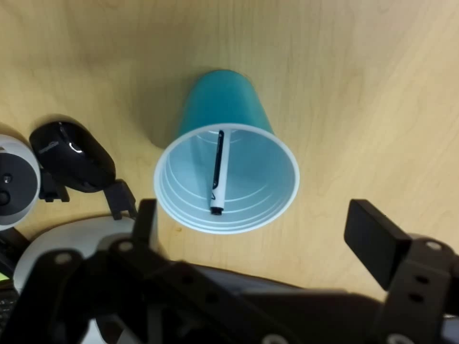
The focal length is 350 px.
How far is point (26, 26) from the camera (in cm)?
29.2
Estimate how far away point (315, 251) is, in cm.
44.8
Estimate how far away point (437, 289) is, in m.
0.088
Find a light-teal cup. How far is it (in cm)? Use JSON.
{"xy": [223, 106], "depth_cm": 23.7}
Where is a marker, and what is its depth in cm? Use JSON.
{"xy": [221, 166], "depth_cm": 28.5}
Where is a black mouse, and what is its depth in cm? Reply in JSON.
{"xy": [72, 156], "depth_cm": 33.4}
